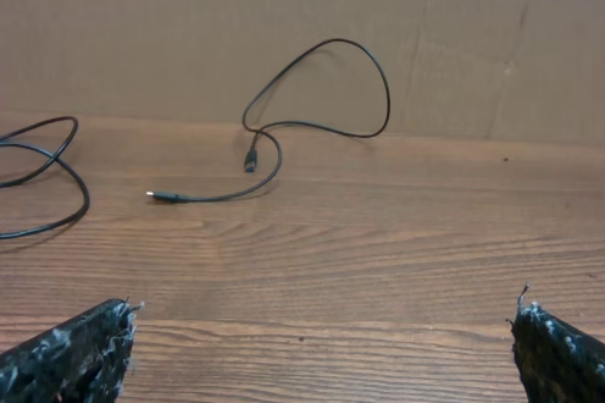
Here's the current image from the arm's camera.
fingertip-to-small plug at (x=250, y=160) lateral offset (cm): 10 left
jaw tips to the small plug at (x=250, y=160) forward along the gripper's pointing direction (cm): 39
